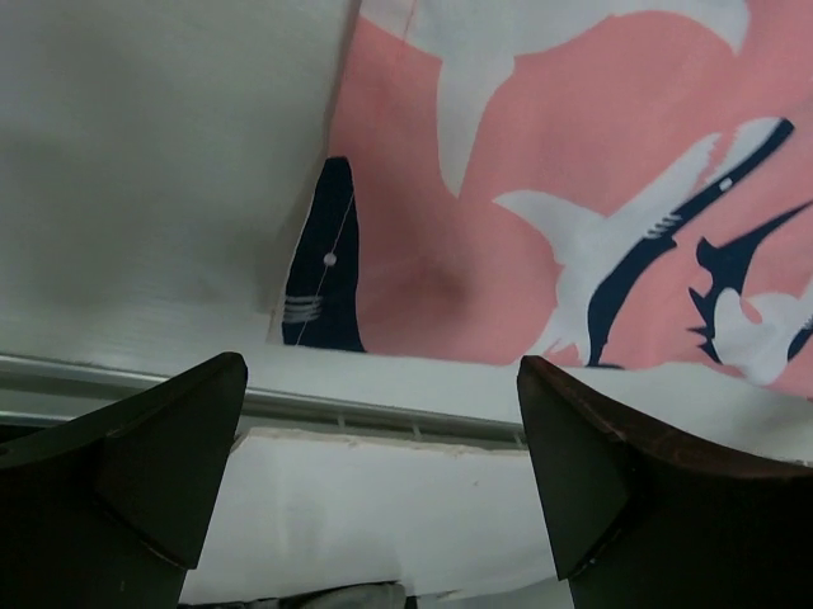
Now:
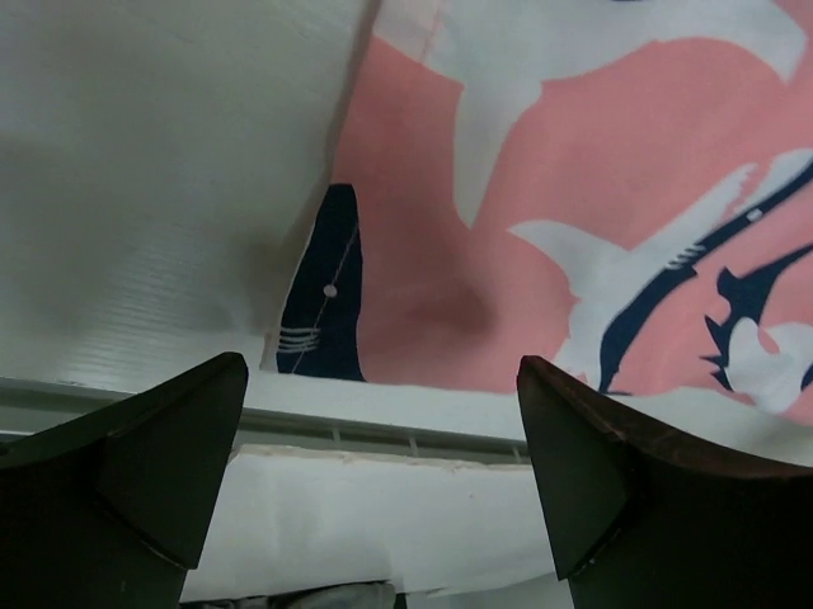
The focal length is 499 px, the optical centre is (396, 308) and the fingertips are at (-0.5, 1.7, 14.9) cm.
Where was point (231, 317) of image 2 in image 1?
[239, 291]
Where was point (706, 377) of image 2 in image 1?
[694, 350]
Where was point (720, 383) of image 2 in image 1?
[708, 355]
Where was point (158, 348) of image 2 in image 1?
[169, 324]
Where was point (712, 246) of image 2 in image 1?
[688, 216]
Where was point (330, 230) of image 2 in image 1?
[329, 200]
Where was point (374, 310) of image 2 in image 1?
[371, 281]
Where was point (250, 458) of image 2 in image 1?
[259, 441]
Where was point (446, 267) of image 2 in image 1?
[436, 238]
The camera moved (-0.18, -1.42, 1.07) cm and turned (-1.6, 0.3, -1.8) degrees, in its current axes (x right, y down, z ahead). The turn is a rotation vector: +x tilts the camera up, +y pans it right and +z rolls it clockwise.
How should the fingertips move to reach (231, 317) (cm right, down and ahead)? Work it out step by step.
Match in image 1: (239, 291)
Lens distortion: small
With the camera's turn undone = (239, 291) rotated by (1.6, -0.3, 1.8) degrees = (237, 272)
Parallax in y = 272 - 317 = -45 px
Pixels from centre = 272 - 308 = -36 px
Depth = (focal length × move down - pixels from centre × move ahead) / parallax = (499 × (-1.42) - (-36) × 1.07) / (-45) = (-708.58 - (-38.52)) / (-45) = -670.06 / (-45) = 14.9 cm
Right of the camera = (x - centre x) × depth / focal length = (231 - 396) × 14.9 / 499 = -4.9 cm
Down from the camera = (y - centre y) × depth / focal length = (317 - 308) × 14.9 / 499 = 0.3 cm
Offset = (right, down, depth) - fingertips = (-4.9, 0.3, 14.9) - (-0.5, 1.7, 14.9) = (-4.4, -1.4, 0.0) cm
Would closing now pinch that exact spot? maybe
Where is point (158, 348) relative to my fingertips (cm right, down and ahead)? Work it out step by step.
Match in image 1: (169, 324)
Lens distortion: small
With the camera's turn undone = (169, 324) rotated by (1.6, -0.3, 1.8) degrees = (166, 303)
Parallax in y = 303 - 348 = -45 px
Pixels from centre = 303 - 308 = -5 px
Depth = (focal length × move down - pixels from centre × move ahead) / parallax = (499 × (-1.42) - (-5) × 1.07) / (-45) = (-708.58 - (-5.35)) / (-45) = -703.23 / (-45) = 15.6 cm
Right of the camera = (x - centre x) × depth / focal length = (158 - 396) × 15.6 / 499 = -7.4 cm
Down from the camera = (y - centre y) × depth / focal length = (348 - 308) × 15.6 / 499 = 1.3 cm
Offset = (right, down, depth) - fingertips = (-7.4, 1.3, 15.6) - (-0.5, 1.7, 14.9) = (-6.9, -0.4, 0.7) cm
Would closing now pinch that exact spot? no
